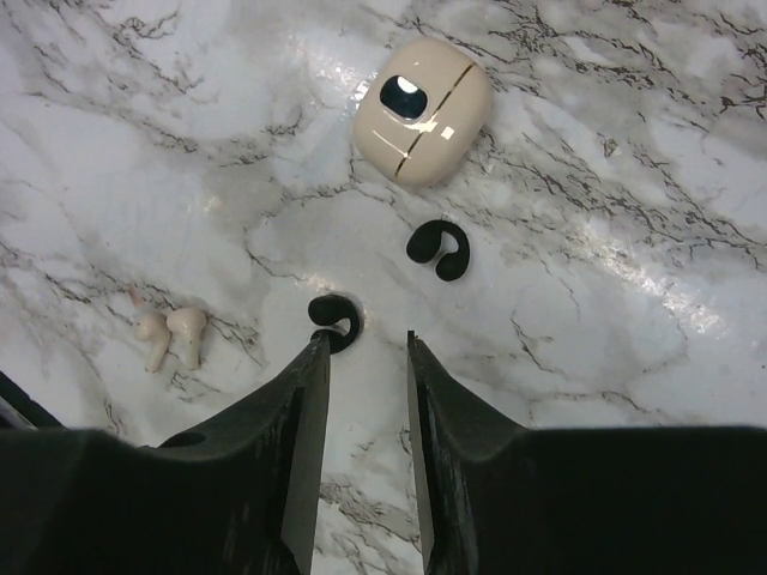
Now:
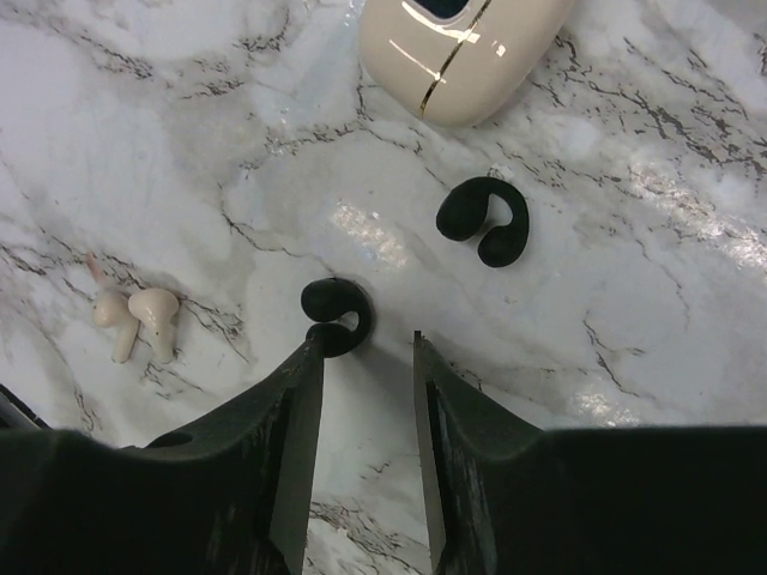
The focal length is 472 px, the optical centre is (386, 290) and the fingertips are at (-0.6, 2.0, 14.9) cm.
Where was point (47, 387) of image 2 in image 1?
[78, 400]
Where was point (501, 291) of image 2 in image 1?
[453, 300]
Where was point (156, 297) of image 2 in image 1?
[191, 314]
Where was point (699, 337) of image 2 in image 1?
[587, 326]
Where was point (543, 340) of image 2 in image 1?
[484, 334]
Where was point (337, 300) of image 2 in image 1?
[337, 310]
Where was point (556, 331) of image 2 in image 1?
[493, 327]
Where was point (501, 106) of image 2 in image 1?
[448, 172]
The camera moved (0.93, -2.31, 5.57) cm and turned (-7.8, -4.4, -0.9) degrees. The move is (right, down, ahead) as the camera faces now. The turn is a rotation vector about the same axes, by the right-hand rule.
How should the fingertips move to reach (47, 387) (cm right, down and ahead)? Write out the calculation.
Match in image 1: (78, 400)
Lens distortion: small
With the camera's turn undone = (78, 400) rotated by (7.8, 4.4, 0.9) degrees = (132, 326)
Parallax in x = 132 - 47 = 85 px
Pixels from centre = 132 - 386 = -254 px
Depth = (focal length * move right - pixels from centre * move ahead) / parallax = (472 * 0.93 - (-254) * 5.57) / 85 = (438.96 - (-1414.78)) / 85 = 1853.74 / 85 = 21.8 cm
Right of the camera ~ -15.9 cm
Down from the camera ~ 4.6 cm
Offset = (right, down, depth) - fingertips = (-15.9, 4.6, 21.8) - (-0.6, 2.0, 14.9) = (-15.3, 2.6, 6.9) cm
Would the fingertips close on that exact spot? no
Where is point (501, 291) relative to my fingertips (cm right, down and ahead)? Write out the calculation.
Match in image 1: (453, 300)
Lens distortion: small
With the camera's turn undone = (453, 300) rotated by (7.8, 4.4, 0.9) degrees = (491, 237)
Parallax in y = 237 - 291 = -54 px
Pixels from centre = 237 - 290 = -53 px
Depth = (focal length * move down - pixels from centre * move ahead) / parallax = (472 * (-2.31) - (-53) * 5.57) / (-54) = (-1090.32 - (-295.21)) / (-54) = -795.11 / (-54) = 14.7 cm
Right of the camera = (x - centre x) * depth / focal length = (501 - 386) * 14.7 / 472 = 3.6 cm
Down from the camera = (y - centre y) * depth / focal length = (291 - 290) * 14.7 / 472 = 0.0 cm
Offset = (right, down, depth) - fingertips = (3.6, 0.0, 14.7) - (-0.6, 2.0, 14.9) = (4.2, -2.0, -0.2) cm
Would the fingertips close on that exact spot? maybe
